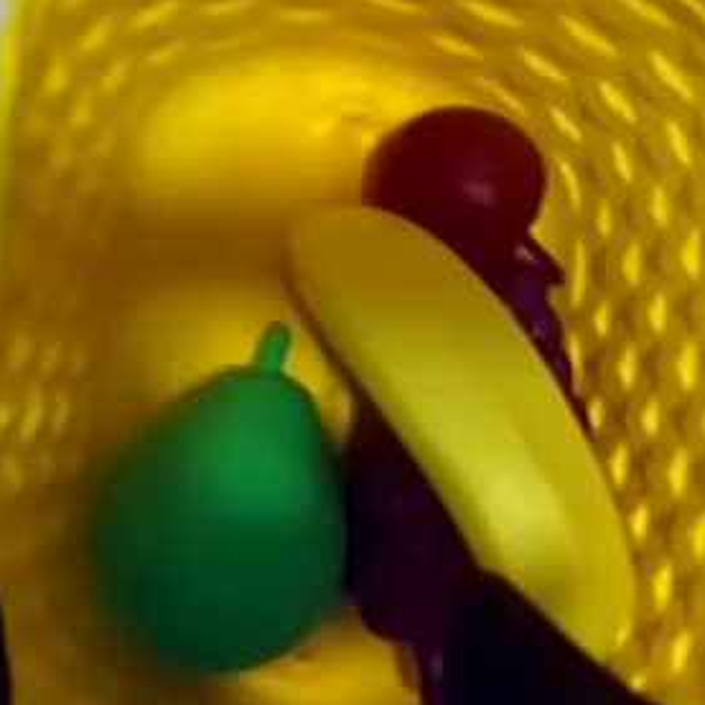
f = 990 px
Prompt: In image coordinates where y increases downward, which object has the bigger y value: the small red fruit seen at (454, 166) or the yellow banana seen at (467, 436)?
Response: The yellow banana.

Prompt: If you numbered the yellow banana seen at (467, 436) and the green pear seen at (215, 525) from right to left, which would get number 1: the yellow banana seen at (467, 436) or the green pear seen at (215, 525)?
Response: The yellow banana.

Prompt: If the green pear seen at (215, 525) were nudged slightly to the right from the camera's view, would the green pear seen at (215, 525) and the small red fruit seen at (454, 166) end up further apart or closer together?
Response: Closer together.

